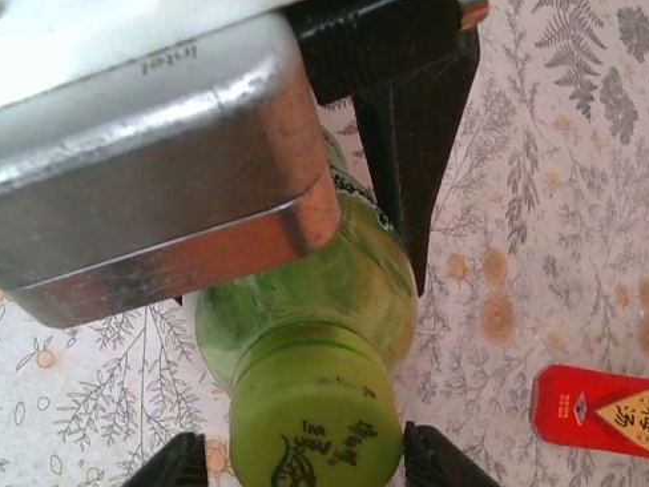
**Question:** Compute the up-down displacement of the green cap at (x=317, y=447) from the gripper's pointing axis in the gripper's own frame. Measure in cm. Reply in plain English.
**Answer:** To bring the jaws onto the green cap at (x=317, y=447) vertically in the wrist view, the gripper should travel 0.9 cm up.

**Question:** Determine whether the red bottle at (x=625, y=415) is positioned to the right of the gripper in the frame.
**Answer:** yes

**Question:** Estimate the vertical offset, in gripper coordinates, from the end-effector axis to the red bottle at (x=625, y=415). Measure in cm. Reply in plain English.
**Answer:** In the gripper's frame, the vertical correction needed to align with the red bottle at (x=625, y=415) is 16.5 cm down.

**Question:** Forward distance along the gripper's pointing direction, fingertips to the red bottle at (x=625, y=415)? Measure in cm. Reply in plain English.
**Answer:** Along the gripper's pointing direction, the red bottle at (x=625, y=415) lies ahead of the fingertips by 19.5 cm.

